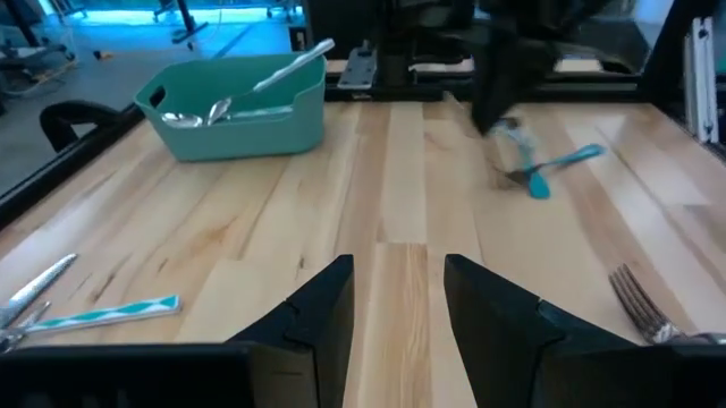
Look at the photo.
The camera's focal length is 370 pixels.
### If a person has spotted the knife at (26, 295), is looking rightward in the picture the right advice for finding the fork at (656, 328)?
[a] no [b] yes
b

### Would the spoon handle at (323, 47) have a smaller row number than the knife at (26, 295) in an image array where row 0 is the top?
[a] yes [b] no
a

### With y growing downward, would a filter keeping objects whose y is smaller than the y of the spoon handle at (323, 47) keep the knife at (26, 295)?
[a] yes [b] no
b

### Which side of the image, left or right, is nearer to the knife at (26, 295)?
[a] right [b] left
b

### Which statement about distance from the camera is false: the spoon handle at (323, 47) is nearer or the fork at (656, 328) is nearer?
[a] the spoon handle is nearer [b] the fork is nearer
a

